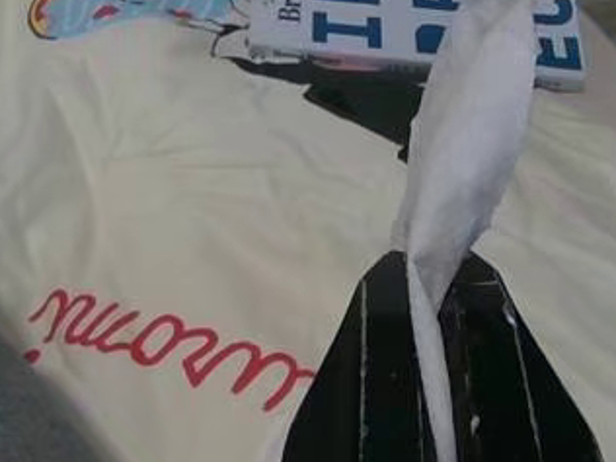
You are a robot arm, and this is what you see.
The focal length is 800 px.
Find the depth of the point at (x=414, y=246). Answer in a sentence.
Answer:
Along the camera's viewing axis, the point at (x=414, y=246) is 9 cm out.
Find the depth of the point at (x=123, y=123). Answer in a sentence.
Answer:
Along the camera's viewing axis, the point at (x=123, y=123) is 39 cm out.
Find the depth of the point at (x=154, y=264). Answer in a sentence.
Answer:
Along the camera's viewing axis, the point at (x=154, y=264) is 33 cm out.
